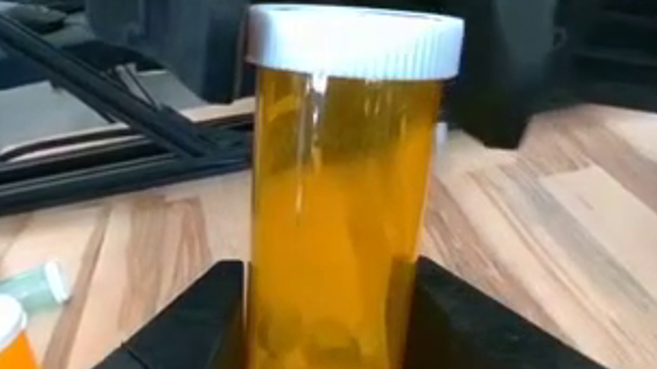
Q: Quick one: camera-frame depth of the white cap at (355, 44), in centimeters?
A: around 8.2 centimeters
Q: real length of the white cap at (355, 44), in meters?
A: around 0.026 meters
